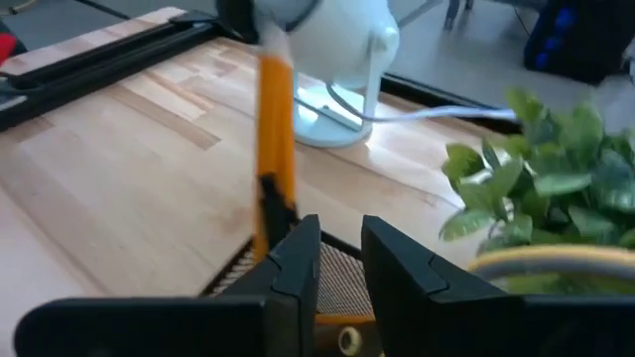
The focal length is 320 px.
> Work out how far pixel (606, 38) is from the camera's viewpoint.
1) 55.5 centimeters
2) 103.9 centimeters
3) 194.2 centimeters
3
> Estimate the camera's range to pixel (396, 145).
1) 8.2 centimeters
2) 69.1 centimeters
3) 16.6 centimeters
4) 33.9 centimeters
4
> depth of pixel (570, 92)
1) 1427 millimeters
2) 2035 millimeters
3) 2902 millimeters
2
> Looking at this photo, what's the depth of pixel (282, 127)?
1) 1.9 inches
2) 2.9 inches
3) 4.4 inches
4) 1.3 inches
3
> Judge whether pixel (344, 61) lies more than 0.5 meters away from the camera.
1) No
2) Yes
1
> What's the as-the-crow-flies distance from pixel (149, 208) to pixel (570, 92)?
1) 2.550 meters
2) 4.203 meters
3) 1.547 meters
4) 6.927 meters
1
